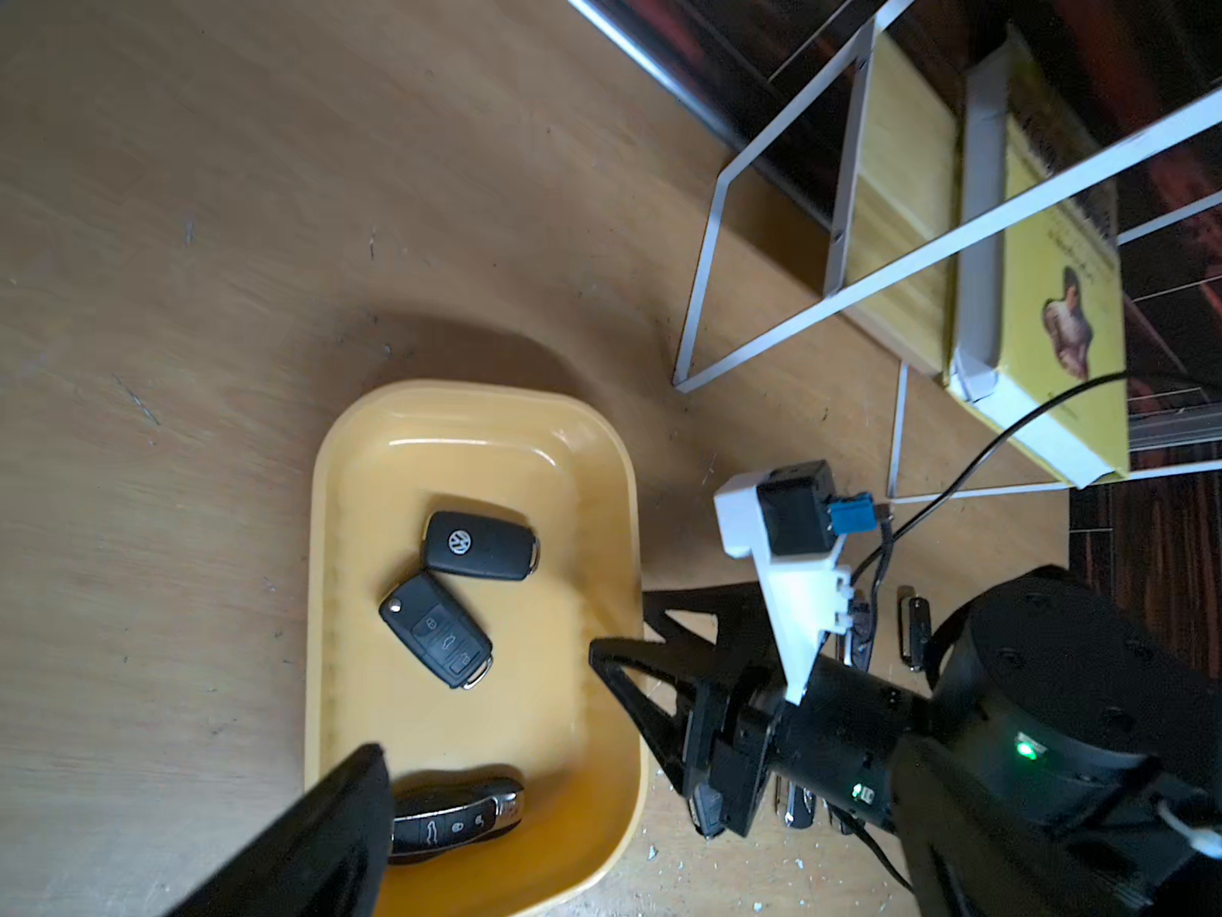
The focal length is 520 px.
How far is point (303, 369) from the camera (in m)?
0.293
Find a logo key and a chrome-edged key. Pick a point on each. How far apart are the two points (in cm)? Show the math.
Logo key: at (479, 545), depth ≈ 31.0 cm
Chrome-edged key: at (453, 813), depth ≈ 28.3 cm
Offset across the image ≈ 13.3 cm
Depth offset = 31.0 - 28.3 = 2.7 cm
Total distance = √(offset across the image² + depth offset²) = √(13.3² + 2.7²) = 13.6 cm
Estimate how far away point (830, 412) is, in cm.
52.9
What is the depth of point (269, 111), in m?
0.301
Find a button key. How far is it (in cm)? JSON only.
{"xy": [436, 628], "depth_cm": 29.4}
